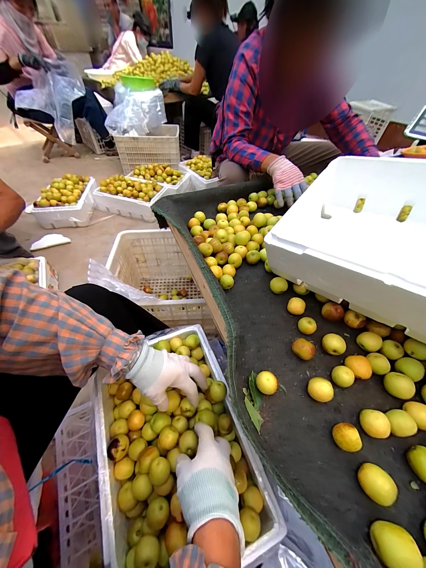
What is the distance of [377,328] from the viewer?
372mm

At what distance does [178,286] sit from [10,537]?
2.642 feet

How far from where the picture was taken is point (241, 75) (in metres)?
0.632

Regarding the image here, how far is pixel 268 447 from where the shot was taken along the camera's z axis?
0.278 m

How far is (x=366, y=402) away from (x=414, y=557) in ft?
0.489

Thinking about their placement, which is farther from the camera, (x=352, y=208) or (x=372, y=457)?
(x=352, y=208)

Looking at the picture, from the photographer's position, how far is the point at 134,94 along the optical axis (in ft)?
5.745

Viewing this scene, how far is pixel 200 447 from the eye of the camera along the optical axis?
0.284m

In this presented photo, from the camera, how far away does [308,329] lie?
37.7cm

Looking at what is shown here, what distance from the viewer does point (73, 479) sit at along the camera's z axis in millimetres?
447

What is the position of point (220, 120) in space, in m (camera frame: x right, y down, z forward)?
(0.030, -0.644, 0.818)

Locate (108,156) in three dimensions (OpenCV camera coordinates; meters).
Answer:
(-1.079, -1.317, 2.143)

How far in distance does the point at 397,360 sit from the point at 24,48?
3.014m

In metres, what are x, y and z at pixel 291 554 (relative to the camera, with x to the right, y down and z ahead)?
(0.153, 0.526, 0.405)

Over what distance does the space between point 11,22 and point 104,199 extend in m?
1.707

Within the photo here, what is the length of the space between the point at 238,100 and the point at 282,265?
0.606m

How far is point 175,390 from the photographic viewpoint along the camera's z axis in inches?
16.55

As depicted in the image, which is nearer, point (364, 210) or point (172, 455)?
point (172, 455)

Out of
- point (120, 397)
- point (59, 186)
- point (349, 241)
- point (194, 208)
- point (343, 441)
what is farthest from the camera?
point (59, 186)

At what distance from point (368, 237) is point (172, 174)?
131.4 centimetres

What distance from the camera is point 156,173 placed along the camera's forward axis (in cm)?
148.2

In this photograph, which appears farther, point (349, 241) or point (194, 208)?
point (194, 208)

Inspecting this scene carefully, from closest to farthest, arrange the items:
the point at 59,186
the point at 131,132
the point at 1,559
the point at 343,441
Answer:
the point at 1,559 < the point at 343,441 < the point at 59,186 < the point at 131,132
